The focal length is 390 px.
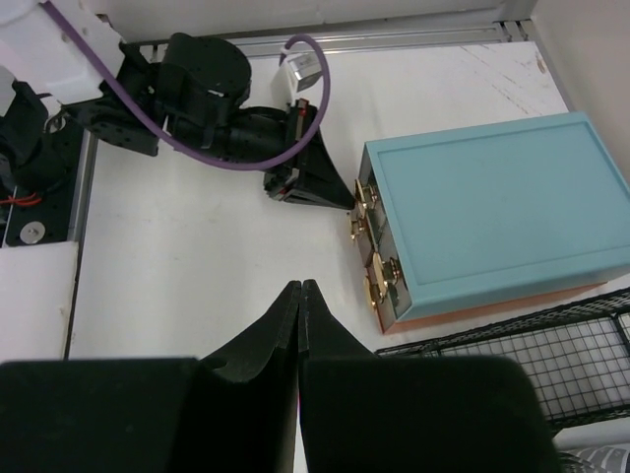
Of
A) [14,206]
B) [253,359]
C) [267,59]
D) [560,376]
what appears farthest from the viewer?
[267,59]

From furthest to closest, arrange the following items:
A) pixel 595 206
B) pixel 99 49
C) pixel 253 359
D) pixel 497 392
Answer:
pixel 595 206, pixel 99 49, pixel 253 359, pixel 497 392

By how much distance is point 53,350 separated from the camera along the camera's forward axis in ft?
1.404

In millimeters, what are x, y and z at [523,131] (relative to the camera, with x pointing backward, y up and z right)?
(-379, 106, 203)

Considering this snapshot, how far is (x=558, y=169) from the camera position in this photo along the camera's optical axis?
36.2 cm

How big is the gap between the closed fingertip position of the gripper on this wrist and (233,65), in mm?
243

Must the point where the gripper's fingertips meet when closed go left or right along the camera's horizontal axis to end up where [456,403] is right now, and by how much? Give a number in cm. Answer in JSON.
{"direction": "right", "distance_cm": 1.6}

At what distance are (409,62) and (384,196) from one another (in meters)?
0.374

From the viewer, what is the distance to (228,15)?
26.82 inches

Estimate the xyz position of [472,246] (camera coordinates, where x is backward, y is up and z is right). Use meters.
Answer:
(-0.330, -0.006, 0.132)

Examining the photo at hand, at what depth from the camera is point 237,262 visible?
47.6 cm

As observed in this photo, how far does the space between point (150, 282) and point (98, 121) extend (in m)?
0.198

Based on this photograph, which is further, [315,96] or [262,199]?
[315,96]

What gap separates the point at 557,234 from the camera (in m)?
0.334

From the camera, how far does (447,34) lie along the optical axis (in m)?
0.661

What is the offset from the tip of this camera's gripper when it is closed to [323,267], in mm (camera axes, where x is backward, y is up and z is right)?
(-326, -15, 13)

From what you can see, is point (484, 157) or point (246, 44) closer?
point (484, 157)

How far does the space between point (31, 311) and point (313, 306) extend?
47.2cm

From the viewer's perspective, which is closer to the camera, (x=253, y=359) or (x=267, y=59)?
(x=253, y=359)

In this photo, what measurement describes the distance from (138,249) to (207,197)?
107mm

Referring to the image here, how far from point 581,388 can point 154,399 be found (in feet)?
1.689

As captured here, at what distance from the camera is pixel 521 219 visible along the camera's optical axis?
13.40 inches

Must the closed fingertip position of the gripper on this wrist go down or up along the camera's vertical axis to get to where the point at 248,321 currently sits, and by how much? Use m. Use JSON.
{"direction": "down", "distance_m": 0.075}

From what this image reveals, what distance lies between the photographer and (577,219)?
0.340 m

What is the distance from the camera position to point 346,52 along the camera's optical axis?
2.045ft

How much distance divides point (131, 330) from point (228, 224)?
0.550ft

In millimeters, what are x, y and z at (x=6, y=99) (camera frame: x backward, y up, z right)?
(-388, 141, -313)
